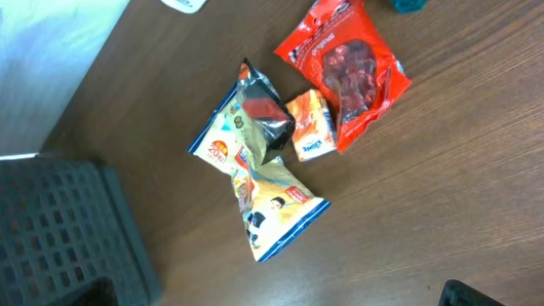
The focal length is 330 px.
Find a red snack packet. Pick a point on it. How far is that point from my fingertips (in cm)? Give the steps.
Where the fingertips would meet: at (275, 297), depth ≈ 9.5 cm
Red snack packet: at (335, 48), depth ≈ 34.8 cm
Forward = object depth - fingertip depth = 34.8 - 9.5 = 25.3 cm
Right of the fingertips ≈ 6.2 cm
Down from the fingertips ≈ -16.7 cm
Distance = √(forward² + right² + down²) = √(25.3² + 6.2² + (-16.7)²) = 30.9 cm
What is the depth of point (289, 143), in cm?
45.6
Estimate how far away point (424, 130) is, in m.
0.351
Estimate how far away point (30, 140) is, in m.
0.908
